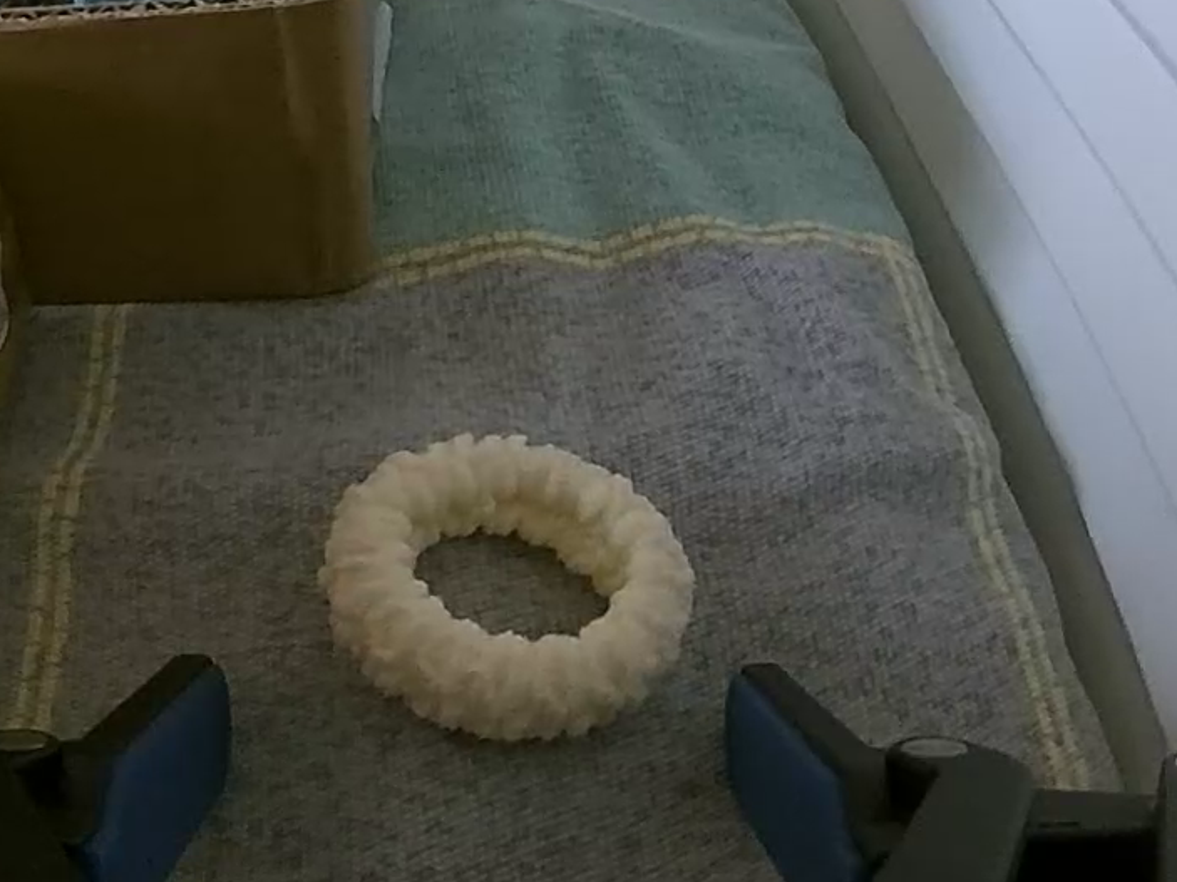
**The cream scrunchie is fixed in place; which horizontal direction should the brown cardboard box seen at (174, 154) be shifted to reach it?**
Right

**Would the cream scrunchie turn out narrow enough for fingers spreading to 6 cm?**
Yes

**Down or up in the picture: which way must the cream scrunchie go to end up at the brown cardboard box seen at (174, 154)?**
Up

